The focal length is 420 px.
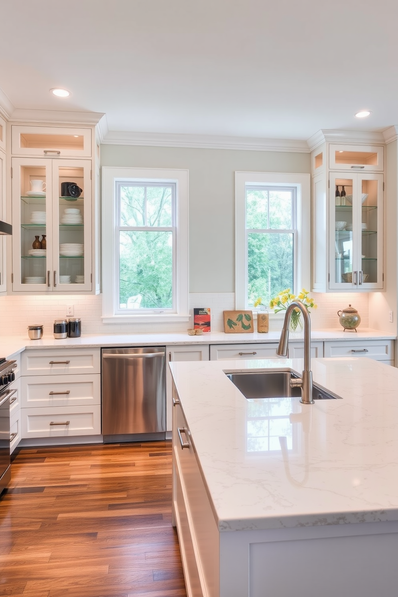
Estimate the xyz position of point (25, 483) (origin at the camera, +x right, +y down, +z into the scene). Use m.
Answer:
(-1.21, 1.29, 2.90)

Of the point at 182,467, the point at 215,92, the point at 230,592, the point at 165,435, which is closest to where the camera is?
the point at 230,592

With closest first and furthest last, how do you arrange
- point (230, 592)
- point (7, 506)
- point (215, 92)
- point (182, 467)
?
point (230, 592)
point (182, 467)
point (7, 506)
point (215, 92)

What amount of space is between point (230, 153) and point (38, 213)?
197 cm

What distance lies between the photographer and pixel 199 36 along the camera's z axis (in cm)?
242

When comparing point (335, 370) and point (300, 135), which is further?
point (300, 135)

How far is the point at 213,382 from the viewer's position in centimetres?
195

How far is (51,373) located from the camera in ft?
11.4

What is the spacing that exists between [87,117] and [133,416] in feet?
8.55

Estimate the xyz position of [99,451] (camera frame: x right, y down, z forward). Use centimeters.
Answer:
(-83, 128, 346)

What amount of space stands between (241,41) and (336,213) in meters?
2.09

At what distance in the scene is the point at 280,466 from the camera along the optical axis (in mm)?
1050

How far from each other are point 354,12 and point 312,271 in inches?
100.0

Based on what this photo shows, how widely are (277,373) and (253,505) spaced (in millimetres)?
1345

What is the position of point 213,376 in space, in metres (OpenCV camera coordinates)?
(0.07, 0.39, 2.06)

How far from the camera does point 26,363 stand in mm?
3430

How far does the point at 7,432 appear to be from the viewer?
9.26 feet

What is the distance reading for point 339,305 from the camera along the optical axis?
14.6ft

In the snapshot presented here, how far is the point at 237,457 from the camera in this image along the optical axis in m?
1.10

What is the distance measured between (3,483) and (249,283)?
9.24 ft

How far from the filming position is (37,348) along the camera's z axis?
11.2 feet

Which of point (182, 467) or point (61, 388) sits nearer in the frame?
point (182, 467)

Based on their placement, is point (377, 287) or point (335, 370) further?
point (377, 287)
